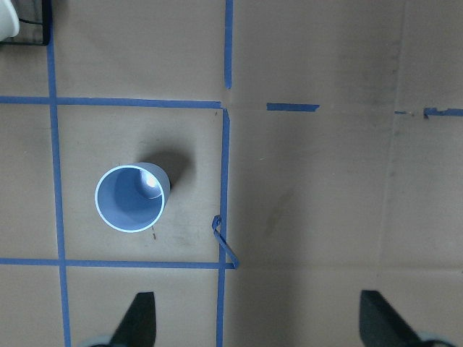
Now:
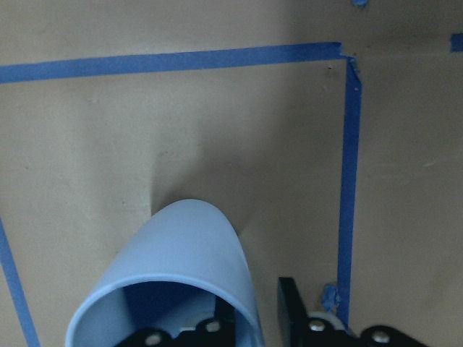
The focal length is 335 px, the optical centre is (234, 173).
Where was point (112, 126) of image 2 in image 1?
[120, 128]
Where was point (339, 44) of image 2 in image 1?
[220, 102]
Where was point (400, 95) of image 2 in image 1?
[246, 126]
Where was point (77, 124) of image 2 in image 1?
[104, 125]
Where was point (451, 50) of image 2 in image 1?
[267, 109]
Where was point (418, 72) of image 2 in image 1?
[253, 117]
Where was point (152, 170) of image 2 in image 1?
[135, 149]
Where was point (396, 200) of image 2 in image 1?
[247, 175]
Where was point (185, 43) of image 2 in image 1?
[155, 96]
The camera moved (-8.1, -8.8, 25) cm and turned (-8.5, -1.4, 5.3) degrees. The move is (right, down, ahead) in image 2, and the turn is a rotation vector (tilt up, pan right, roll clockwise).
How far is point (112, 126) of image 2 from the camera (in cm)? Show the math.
In image 1: (120, 128)
Lens distortion: small
With the camera's turn undone = (120, 128) rotated by (8.5, 1.4, -5.3) degrees = (120, 87)
Shift in y = 87 − 126 = -39 px
Pixels from centre = 87 − 173 = -86 px
Depth = (focal length × move down − pixels from centre × move ahead) ÷ shift = (335 × (-8.8) − (-86) × 25) ÷ (-39) = (-2948 − (-2150)) ÷ (-39) = -798 ÷ (-39) = 20.5 cm
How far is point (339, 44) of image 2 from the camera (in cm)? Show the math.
In image 1: (220, 102)
Lens distortion: small
With the camera's turn undone = (220, 102) rotated by (8.5, 1.4, -5.3) degrees = (219, 49)
Shift in x = 219 − 339 = -120 px
Pixels from centre = 219 − 234 = -15 px
Depth = (focal length × move right − pixels from centre × move ahead) ÷ shift = (335 × (-8.1) − (-15) × 25) ÷ (-120) = (-2713.5 − (-375)) ÷ (-120) = -2338.5 ÷ (-120) = 19.5 cm
